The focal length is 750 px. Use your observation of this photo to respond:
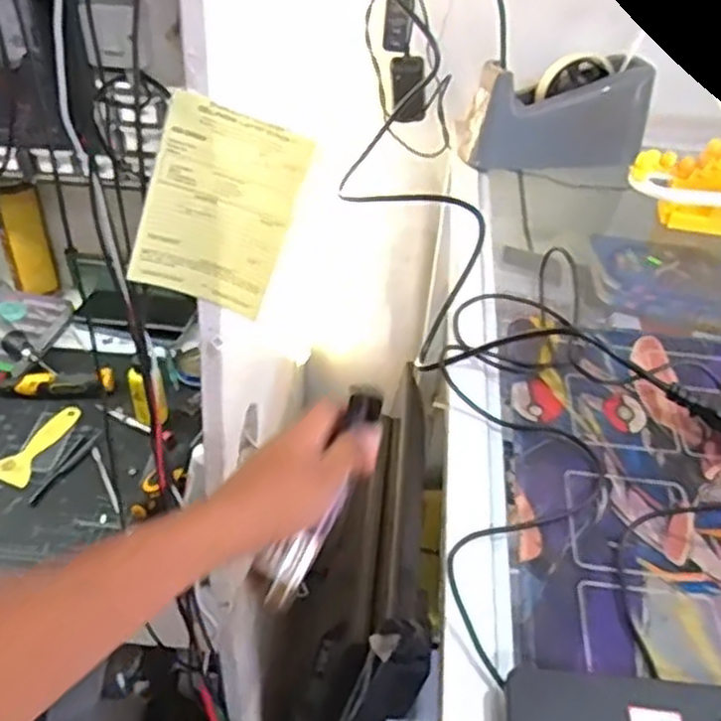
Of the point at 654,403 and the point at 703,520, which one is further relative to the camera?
the point at 654,403

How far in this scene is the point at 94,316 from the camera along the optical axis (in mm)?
1042

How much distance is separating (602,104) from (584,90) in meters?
0.03

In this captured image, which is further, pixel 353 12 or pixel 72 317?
pixel 72 317

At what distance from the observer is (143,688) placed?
111.8cm

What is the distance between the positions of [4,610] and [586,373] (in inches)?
16.43

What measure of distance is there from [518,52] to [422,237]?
294mm

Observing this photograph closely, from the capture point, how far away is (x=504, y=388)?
0.56 m

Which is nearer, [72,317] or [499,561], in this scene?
[499,561]

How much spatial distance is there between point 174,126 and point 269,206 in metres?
0.08

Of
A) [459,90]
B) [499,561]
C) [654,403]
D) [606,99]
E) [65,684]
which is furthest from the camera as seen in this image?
[459,90]

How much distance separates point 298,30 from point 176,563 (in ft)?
1.95

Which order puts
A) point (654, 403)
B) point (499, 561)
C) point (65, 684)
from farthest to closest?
point (654, 403), point (499, 561), point (65, 684)

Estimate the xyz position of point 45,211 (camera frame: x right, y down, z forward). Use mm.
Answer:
(-424, -201, 1013)

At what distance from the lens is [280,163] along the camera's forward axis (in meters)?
0.53

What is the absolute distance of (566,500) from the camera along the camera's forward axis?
477mm

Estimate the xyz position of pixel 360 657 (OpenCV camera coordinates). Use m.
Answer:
(-0.001, 0.344, 0.871)

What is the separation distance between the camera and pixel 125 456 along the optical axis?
86.9cm

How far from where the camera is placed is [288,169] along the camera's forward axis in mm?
529

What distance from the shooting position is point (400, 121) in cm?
88.1

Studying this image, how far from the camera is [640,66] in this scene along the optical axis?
78.5 centimetres

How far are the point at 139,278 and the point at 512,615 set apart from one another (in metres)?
0.36

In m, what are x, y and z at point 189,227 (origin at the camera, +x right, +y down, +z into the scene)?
(-0.127, -0.098, 0.559)
